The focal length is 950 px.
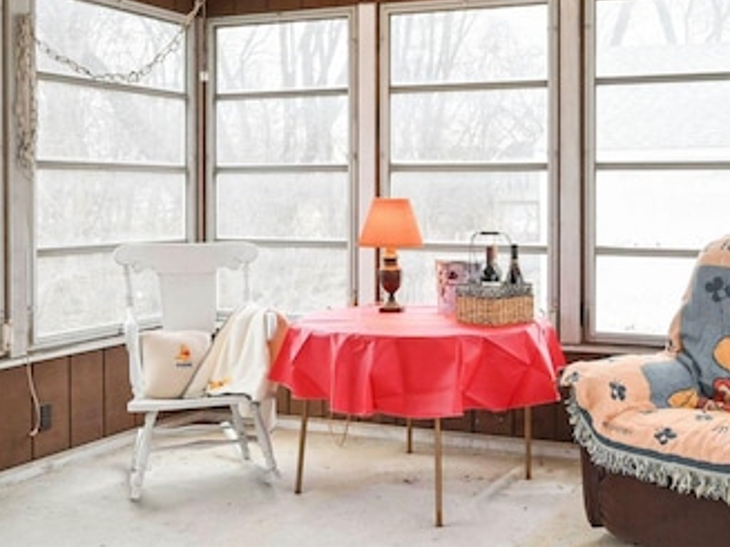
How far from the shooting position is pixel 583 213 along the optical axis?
467 cm

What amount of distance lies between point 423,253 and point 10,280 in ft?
6.56

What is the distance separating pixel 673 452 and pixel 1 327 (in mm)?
3022

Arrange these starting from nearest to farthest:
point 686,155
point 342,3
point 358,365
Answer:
1. point 358,365
2. point 686,155
3. point 342,3

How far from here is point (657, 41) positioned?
4467 millimetres

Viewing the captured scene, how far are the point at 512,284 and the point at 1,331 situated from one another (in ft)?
7.59

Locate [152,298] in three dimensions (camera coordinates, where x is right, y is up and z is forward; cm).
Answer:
(-113, -12, 534)

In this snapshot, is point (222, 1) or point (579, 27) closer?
point (579, 27)

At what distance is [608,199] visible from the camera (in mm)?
4641

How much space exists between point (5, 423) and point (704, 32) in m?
3.71

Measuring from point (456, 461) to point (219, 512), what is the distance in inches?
47.7

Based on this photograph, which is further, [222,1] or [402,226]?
[222,1]

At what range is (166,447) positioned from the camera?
434 centimetres

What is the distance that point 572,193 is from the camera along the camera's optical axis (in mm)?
4670

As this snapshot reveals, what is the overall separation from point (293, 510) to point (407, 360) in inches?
33.4

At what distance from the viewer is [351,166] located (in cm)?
526

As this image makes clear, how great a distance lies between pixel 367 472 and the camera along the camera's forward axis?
4.53m

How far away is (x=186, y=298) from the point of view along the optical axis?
4672 millimetres

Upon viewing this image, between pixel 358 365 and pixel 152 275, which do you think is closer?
pixel 358 365

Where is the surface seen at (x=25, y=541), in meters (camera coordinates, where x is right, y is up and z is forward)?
(-1.24, -0.98, 3.81)

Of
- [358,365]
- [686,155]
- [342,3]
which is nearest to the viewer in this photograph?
[358,365]

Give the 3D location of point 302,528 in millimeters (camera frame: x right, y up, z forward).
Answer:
(-228, -977, 3818)

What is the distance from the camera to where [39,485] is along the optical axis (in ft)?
14.8
